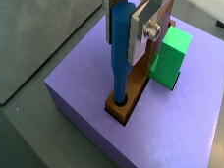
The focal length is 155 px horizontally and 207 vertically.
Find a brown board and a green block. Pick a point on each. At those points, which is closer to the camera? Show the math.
Brown board: at (138, 87), depth ≈ 21.4 cm
Green block: at (172, 56), depth ≈ 19.4 cm
Comparison: 19.4 < 21.4
Closer to the camera: green block
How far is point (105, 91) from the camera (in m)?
0.223
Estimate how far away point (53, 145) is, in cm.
24.2
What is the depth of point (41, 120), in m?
0.263
